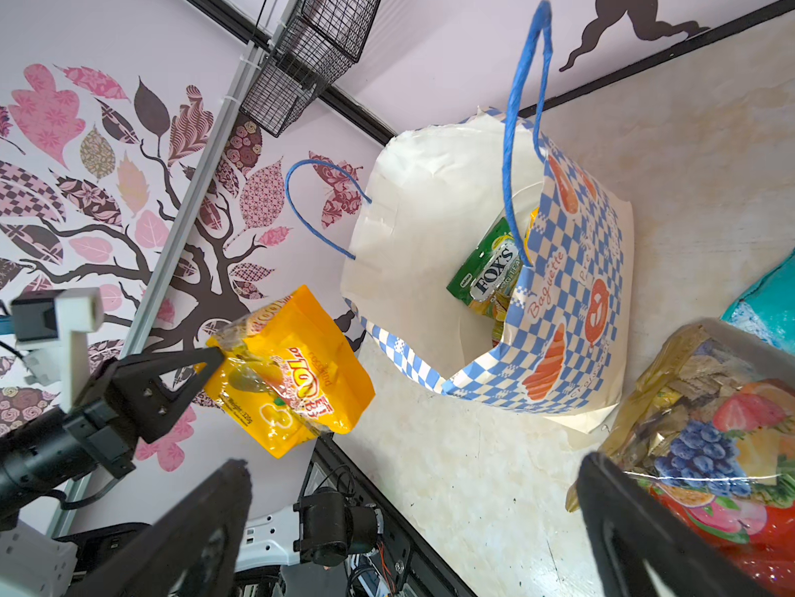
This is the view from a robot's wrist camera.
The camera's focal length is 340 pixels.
To get my fingers lined up with the orange-yellow packet @ x=288, y=374, which way and how far do I move sideways?
a) 4.7 inches to the right
b) 4.7 inches to the left
-> b) 4.7 inches to the left
Identify whether the gold-and-red pack @ x=760, y=448 is left or right of the gripper in the image.
a) right
b) left
-> a) right
Measured only along the gripper's pointing direction, how far away from the fingertips is the gold-and-red pack @ x=760, y=448?
a) 1.9 inches
b) 4.0 inches
-> b) 4.0 inches
teleop check: sideways distance from claw to the blue-and-white checked paper bag @ x=571, y=316?
a) 4.7 inches to the left
b) 4.7 inches to the right
-> b) 4.7 inches to the right
